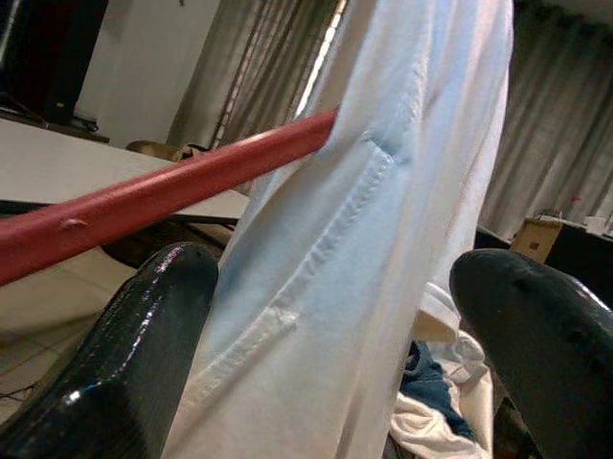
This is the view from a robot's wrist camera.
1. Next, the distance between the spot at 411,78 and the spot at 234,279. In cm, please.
8.8 centimeters
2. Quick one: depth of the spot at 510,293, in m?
0.079 meters
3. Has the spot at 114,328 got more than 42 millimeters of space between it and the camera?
yes
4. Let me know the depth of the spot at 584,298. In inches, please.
2.7 inches
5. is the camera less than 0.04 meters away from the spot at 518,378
no
